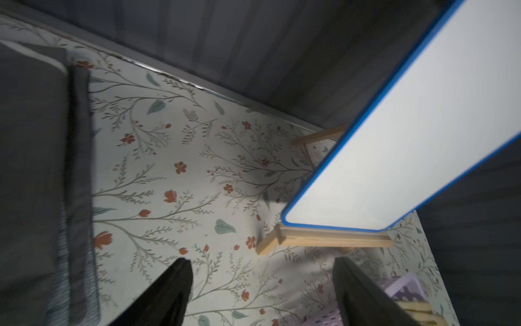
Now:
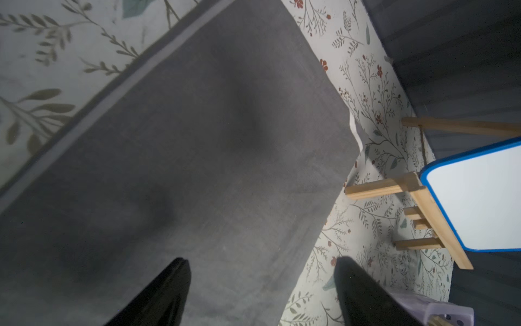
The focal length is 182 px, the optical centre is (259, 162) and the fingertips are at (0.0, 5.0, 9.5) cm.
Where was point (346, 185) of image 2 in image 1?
[256, 242]
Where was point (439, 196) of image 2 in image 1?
[313, 222]
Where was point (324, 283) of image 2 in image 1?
out of view
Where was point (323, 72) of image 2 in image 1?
[183, 173]
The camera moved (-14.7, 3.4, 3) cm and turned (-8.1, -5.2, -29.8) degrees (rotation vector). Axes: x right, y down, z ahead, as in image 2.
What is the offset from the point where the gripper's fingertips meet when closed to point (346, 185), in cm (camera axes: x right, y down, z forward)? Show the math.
In image 1: (256, 242)
Lens distortion: small
With the camera's turn undone = (256, 242) rotated by (8.1, 5.2, 29.8) degrees = (241, 206)
Shift in x = 241 - 346 = -105 px
Pixels from centre = 241 - 259 = -18 px
Depth = (focal length * move right - pixels from centre * move ahead) / shift = (182 * (-14.7) - (-18) * 3) / (-105) = (-2675.4 - (-54)) / (-105) = -2621.4 / (-105) = 25.0 cm
Right of the camera ≈ 12.0 cm
Down from the camera ≈ 2.9 cm
From the fingertips = (right, down, depth) - fingertips = (12.0, 2.9, 25.0) - (0.0, 5.0, 9.5) = (12.0, -2.1, 15.5) cm
Is that point where the fingertips would close? no
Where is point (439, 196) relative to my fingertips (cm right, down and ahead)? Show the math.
In image 1: (313, 222)
Lens distortion: small
With the camera's turn undone = (313, 222) rotated by (8.1, 5.2, 29.8) degrees = (298, 219)
Shift in x = 298 - 439 = -141 px
Pixels from centre = 298 - 259 = 39 px
Depth = (focal length * move right - pixels from centre * move ahead) / shift = (182 * (-14.7) - 39 * 3) / (-141) = (-2675.4 - 117) / (-141) = -2792.4 / (-141) = 19.8 cm
Right of the camera ≈ 19.6 cm
Down from the camera ≈ 3.5 cm
From the fingertips = (right, down, depth) - fingertips = (19.6, 3.5, 19.8) - (0.0, 5.0, 9.5) = (19.6, -1.5, 10.3) cm
Is that point where the fingertips would close? no
